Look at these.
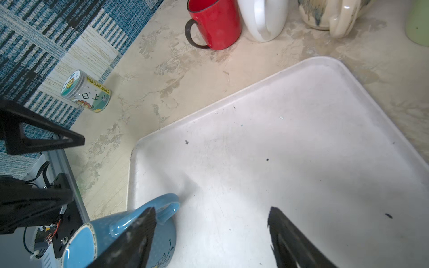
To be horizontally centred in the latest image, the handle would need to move left.
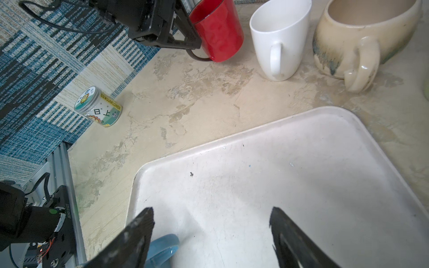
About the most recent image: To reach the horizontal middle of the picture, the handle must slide left.
